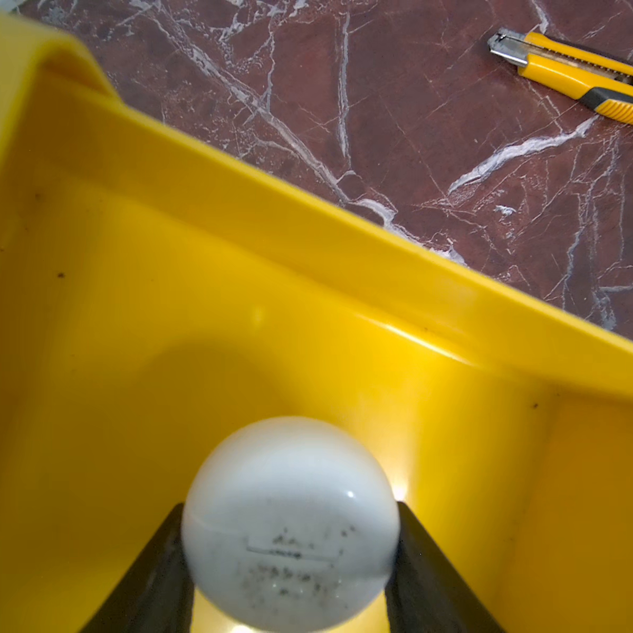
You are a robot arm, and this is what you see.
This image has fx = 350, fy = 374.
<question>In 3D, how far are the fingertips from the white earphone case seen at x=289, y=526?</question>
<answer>About 2.6 centimeters straight-line.</answer>
